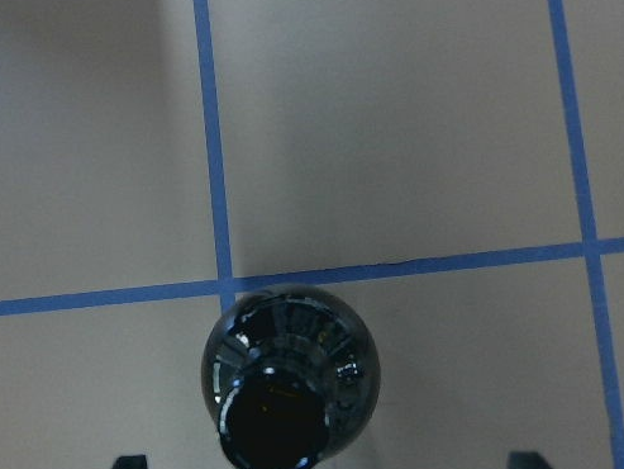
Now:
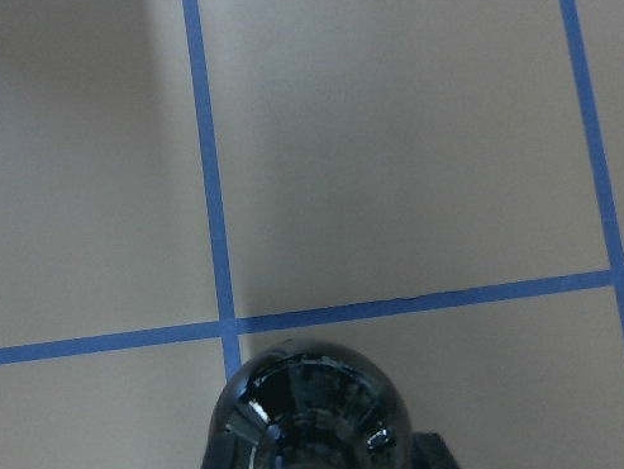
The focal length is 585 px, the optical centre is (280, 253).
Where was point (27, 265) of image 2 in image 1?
[40, 223]
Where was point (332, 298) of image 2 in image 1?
[323, 261]
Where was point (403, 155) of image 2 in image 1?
[393, 130]
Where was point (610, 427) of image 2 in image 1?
[576, 387]
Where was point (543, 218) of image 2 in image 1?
[522, 193]
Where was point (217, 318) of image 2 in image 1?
[215, 277]
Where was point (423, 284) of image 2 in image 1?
[408, 251]
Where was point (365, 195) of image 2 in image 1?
[356, 167]
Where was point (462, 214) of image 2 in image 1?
[446, 187]
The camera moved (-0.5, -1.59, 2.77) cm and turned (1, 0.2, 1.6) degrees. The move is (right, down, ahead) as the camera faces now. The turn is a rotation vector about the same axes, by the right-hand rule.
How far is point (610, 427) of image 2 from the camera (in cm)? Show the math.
Same point in image 1: (576, 387)
Lens distortion: small
Corrected for the turn = (576, 387) rotated by (-1, -0.2, -1.6) degrees = (578, 389)
Shift in y = 389 − 427 = -38 px
Pixels from centre = 389 − 253 = 136 px
Depth = (focal length × move down − pixels from centre × move ahead) ÷ shift = (585 × (-1.59) − 136 × 2.77) ÷ (-38) = (-930.15 − 376.72) ÷ (-38) = -1306.87 ÷ (-38) = 34.4 cm
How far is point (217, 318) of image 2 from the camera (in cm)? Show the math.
Same point in image 1: (215, 277)
Lens distortion: small
Corrected for the turn = (215, 277) rotated by (-1, -0.2, -1.6) degrees = (214, 289)
Shift in y = 289 − 318 = -29 px
Pixels from centre = 289 − 253 = 36 px
Depth = (focal length × move down − pixels from centre × move ahead) ÷ shift = (585 × (-1.59) − 36 × 2.77) ÷ (-29) = (-930.15 − 99.72) ÷ (-29) = -1029.87 ÷ (-29) = 35.5 cm
